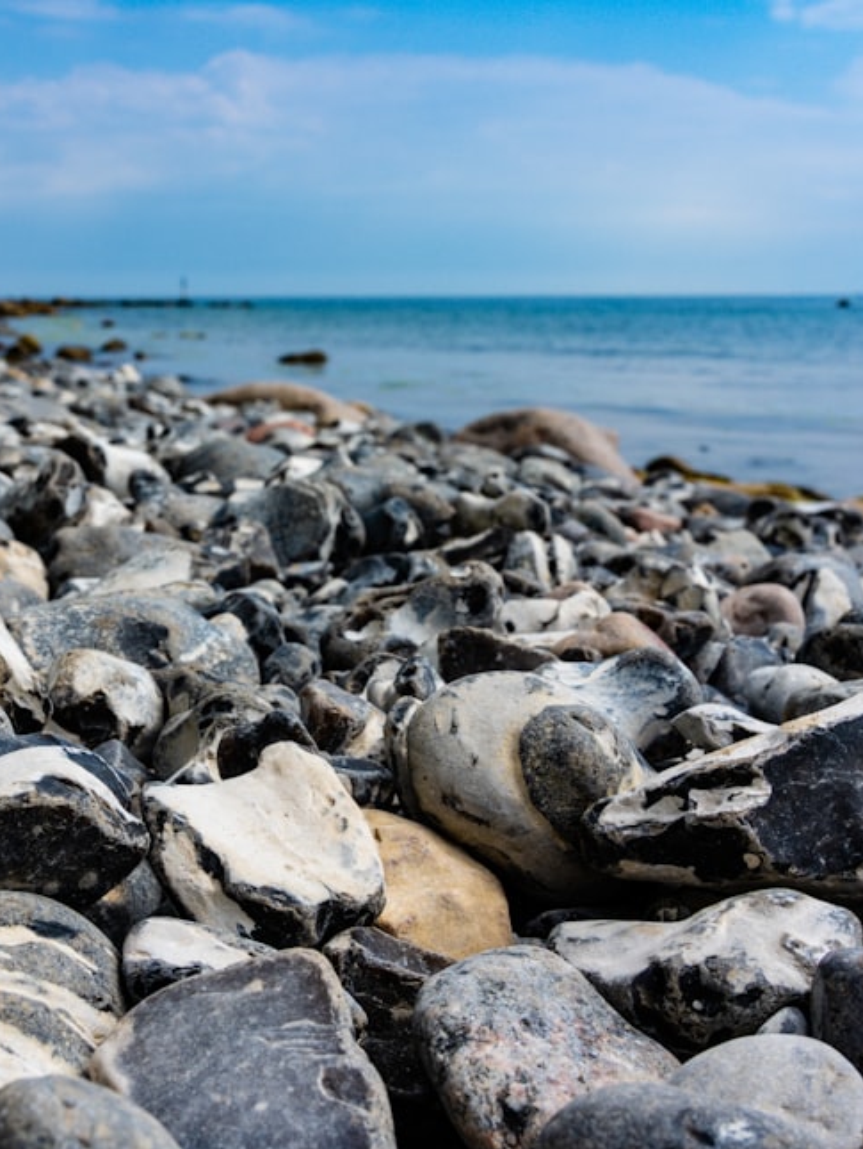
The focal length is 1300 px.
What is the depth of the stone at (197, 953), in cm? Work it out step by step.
Endpoints: (127, 997), (269, 946)
True size ≈ 5.6 cm
Size in the image = sqrt((269 - 127)^2 + (997 - 946)^2) = 151 px
Distance from the camera = focal length * true size / size in the image = 1300 * 5.6 / 151 = 48.2 cm
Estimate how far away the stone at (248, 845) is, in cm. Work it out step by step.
Endpoints: (166, 887), (367, 819)
True size ≈ 8.9 cm
Size in the image = sqrt((367 - 166)^2 + (887 - 819)^2) = 212 px
Distance from the camera = focal length * true size / size in the image = 1300 * 8.9 / 212 = 54.6 cm
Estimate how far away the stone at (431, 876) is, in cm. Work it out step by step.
Endpoints: (365, 810), (514, 942)
True size ≈ 8.8 cm
Size in the image = sqrt((514 - 365)^2 + (942 - 810)^2) = 199 px
Distance from the camera = focal length * true size / size in the image = 1300 * 8.8 / 199 = 57.5 cm
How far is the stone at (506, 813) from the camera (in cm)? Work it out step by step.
Endpoints: (398, 774), (645, 774)
True size ≈ 11.4 cm
Size in the image = 645 - 398 = 247 px
Distance from the camera = focal length * true size / size in the image = 1300 * 11.4 / 247 = 60.0 cm
